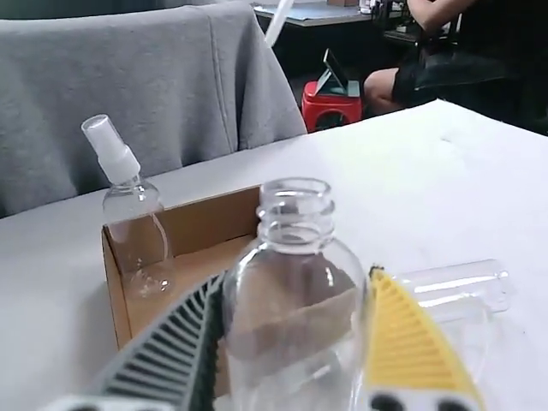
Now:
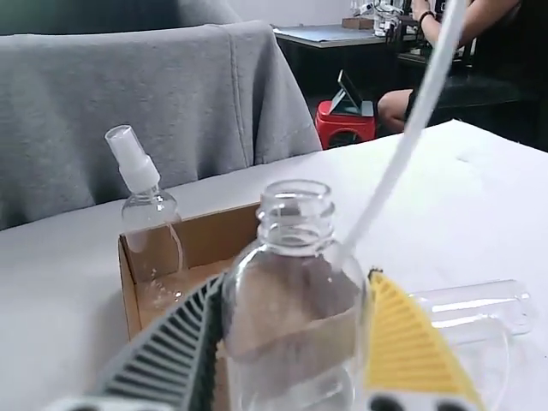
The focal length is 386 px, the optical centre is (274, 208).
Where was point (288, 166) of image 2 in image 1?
[273, 151]
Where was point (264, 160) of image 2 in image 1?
[248, 145]
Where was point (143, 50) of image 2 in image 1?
[119, 34]
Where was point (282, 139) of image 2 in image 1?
[266, 123]
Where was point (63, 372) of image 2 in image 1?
[51, 365]
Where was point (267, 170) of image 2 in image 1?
[252, 156]
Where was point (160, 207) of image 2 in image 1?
[142, 197]
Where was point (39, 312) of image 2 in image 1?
[25, 305]
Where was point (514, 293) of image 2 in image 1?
[494, 271]
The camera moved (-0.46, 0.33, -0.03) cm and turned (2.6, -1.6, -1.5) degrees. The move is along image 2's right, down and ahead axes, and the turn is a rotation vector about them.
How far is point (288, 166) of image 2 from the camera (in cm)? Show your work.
Same point in image 1: (273, 151)
Lens distortion: small
Corrected for the turn = (273, 151) rotated by (-2.6, 1.6, 1.5) degrees = (285, 169)
Disparity in x = 285 − 288 = -3 px, too small to triangulate
Depth ≈ 53.8 cm
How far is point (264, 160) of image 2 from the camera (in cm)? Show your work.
Same point in image 1: (248, 145)
Lens distortion: small
Corrected for the turn = (248, 145) rotated by (-2.6, 1.6, 1.5) degrees = (260, 162)
Disparity in x = 260 − 264 = -4 px, too small to triangulate
Depth ≈ 55.1 cm
